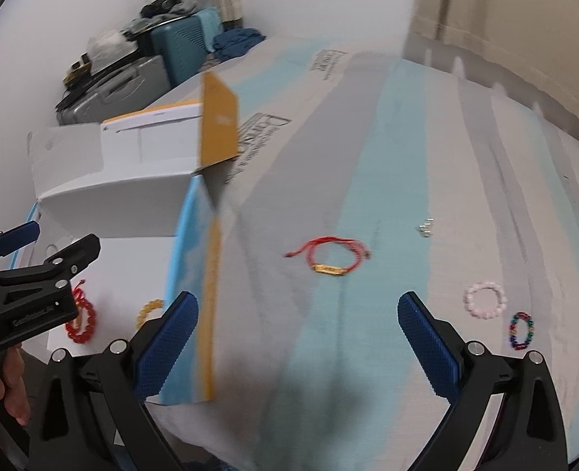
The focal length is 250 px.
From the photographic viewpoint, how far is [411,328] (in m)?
0.09

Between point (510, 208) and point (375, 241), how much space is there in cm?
35.9

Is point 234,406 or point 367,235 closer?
point 234,406

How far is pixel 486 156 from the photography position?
0.47 meters

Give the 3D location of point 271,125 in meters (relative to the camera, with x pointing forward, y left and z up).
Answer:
(0.531, 0.042, 0.251)

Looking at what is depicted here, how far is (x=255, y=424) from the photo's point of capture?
0.21 metres

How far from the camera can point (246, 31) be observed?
868 millimetres

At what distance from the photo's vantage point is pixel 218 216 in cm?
37.0

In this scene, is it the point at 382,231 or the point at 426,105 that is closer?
the point at 382,231

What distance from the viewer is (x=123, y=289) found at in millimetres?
301

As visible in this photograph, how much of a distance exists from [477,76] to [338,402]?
1.30 metres

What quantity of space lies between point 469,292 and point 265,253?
0.29 metres

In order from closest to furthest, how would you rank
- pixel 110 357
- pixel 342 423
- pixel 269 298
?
pixel 110 357, pixel 342 423, pixel 269 298

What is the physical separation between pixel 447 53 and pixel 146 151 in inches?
47.38

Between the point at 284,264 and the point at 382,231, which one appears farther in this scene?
the point at 382,231

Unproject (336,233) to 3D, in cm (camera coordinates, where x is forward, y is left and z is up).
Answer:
(34.7, -6.6, 0.3)

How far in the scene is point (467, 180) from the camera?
0.42 metres

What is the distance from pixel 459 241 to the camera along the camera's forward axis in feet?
1.09

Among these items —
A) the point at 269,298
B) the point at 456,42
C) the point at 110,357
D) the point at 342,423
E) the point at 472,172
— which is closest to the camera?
the point at 110,357

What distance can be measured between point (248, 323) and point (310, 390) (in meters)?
0.11

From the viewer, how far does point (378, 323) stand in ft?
0.89

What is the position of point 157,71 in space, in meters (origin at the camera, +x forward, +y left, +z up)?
(0.713, 0.526, 0.630)

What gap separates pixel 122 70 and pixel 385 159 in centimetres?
96.6
